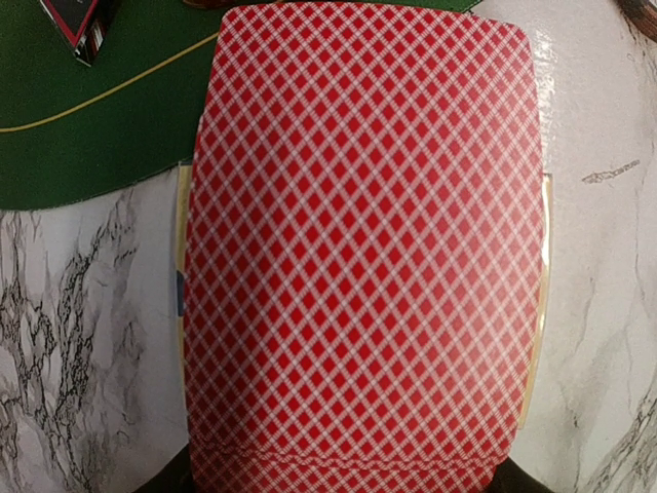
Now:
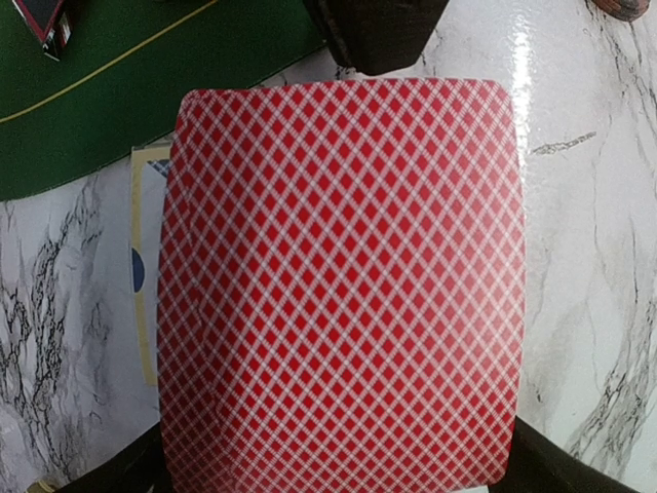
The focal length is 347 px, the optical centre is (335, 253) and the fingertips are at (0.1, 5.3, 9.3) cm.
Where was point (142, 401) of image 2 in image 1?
[175, 423]
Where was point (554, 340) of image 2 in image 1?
[594, 367]
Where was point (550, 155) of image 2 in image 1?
[598, 184]
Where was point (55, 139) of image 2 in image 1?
[87, 148]
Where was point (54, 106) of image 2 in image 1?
[86, 113]
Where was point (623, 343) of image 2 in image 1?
[656, 369]
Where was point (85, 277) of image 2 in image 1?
[118, 295]
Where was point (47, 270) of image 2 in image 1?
[76, 285]
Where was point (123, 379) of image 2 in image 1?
[156, 400]
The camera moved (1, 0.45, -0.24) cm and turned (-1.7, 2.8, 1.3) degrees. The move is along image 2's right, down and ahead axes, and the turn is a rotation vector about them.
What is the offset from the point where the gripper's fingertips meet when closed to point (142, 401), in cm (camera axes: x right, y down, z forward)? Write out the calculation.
Same point in image 1: (175, 423)
Lens distortion: too large to triangulate
Depth ≈ 10.5 cm
Right of the camera ≈ -7.0 cm
Down from the camera ≈ 5.4 cm
From the fingertips = (right, down, depth) - fingertips = (-7.0, 5.4, 10.5) - (0.1, 5.3, 9.3) = (-7.1, 0.1, 1.2) cm
Is that point where the fingertips would close? no
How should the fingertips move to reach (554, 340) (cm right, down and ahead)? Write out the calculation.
Same point in image 1: (594, 367)
Lens distortion: too large to triangulate
Depth ≈ 9.6 cm
Right of the camera ≈ 7.3 cm
Down from the camera ≈ 2.9 cm
From the fingertips = (right, down, depth) - fingertips = (7.3, 2.9, 9.6) - (0.1, 5.3, 9.3) = (7.2, -2.4, 0.3) cm
Is that point where the fingertips would close? no
